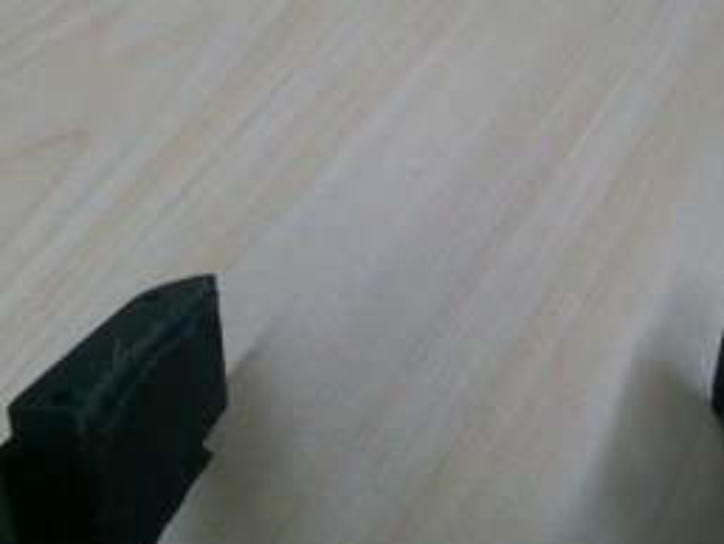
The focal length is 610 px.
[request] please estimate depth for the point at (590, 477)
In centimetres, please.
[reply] Its depth is about 9.5cm.
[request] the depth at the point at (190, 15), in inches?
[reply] It's 5.9in away.
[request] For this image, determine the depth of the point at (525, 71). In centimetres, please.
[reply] It's about 13.5cm away.
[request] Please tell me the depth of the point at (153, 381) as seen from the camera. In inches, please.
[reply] Maybe 2.9in.
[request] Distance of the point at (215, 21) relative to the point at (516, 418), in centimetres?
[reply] Best guess: 11.5cm.
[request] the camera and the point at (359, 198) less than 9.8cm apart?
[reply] no
